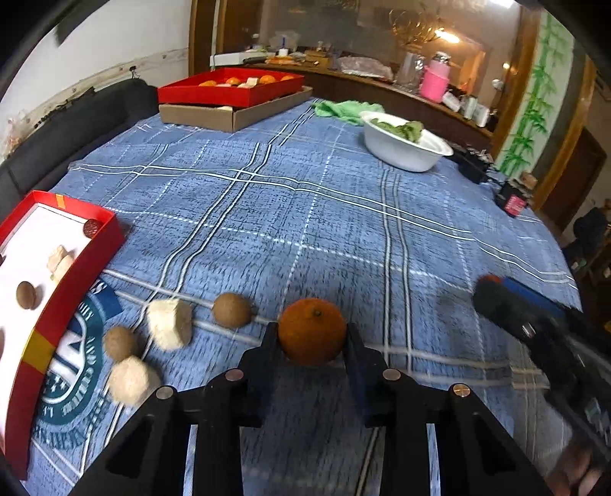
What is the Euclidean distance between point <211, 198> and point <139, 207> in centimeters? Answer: 7.8
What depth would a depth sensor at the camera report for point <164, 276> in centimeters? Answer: 14.5
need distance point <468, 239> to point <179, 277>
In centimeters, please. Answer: 28.2
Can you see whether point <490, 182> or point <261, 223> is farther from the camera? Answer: point <490, 182>
